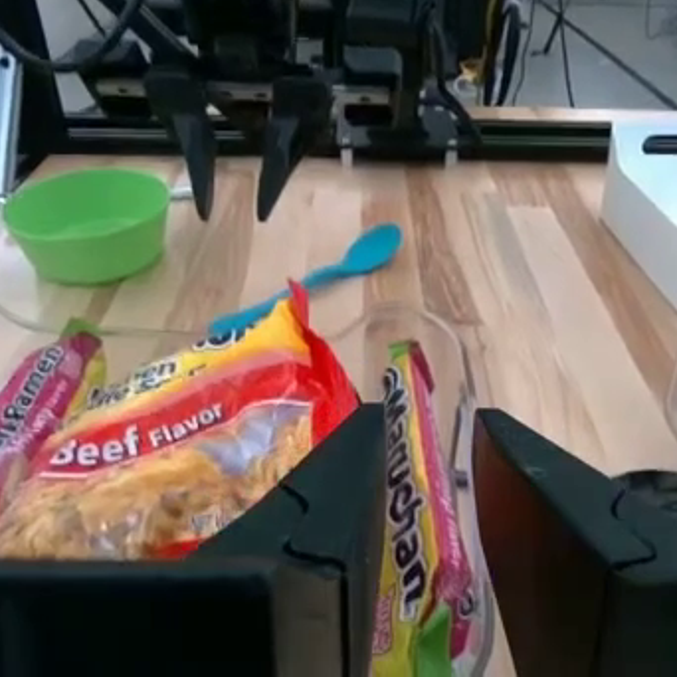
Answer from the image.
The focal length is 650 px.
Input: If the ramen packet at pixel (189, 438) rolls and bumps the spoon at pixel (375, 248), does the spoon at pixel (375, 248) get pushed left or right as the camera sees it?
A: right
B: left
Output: A
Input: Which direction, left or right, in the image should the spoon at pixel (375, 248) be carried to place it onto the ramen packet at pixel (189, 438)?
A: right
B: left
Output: B
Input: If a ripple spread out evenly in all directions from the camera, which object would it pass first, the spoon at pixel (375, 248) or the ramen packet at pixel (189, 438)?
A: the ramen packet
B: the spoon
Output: A
